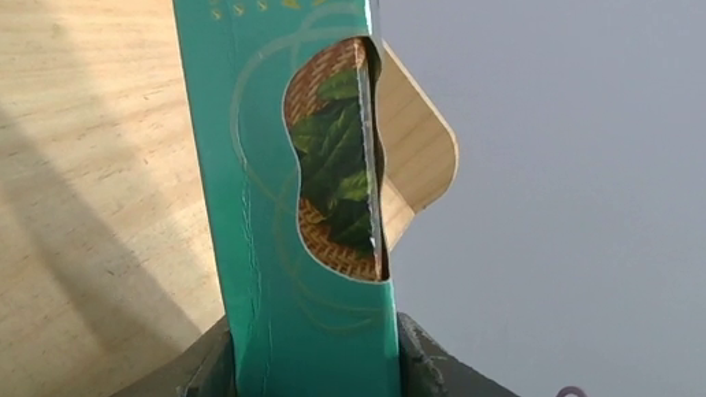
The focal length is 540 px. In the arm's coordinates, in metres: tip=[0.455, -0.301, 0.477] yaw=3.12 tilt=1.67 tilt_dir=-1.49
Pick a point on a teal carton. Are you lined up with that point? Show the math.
Teal carton: at (272, 0)
Where the gripper would land if lowered vertically: (225, 385)
Gap right in the image ≈ -0.061 m (measured in the arm's xy plane; from this camera angle, the point appears right of the landing spot)
Gap up in the image ≈ 0.013 m
Image right, in the arm's axes = (cos(yaw), sin(yaw)) = (cos(3.12), sin(3.12)) = (-1.000, 0.022)
Image up, in the arm's axes = (-sin(yaw), cos(yaw)) = (-0.022, -1.000)
Move = gap right × image right + gap up × image up = -0.061 × (-1.000, 0.022) + 0.013 × (-0.022, -1.000) = (0.061, -0.014) m
New position = tip + move = (0.455, -0.301) + (0.061, -0.014) = (0.516, -0.315) m
Distance to move = √(0.061² + (-0.014)²) = 0.063 m
Lined up (within 0.02 m)? 0.063 ≥ 0.02, so no
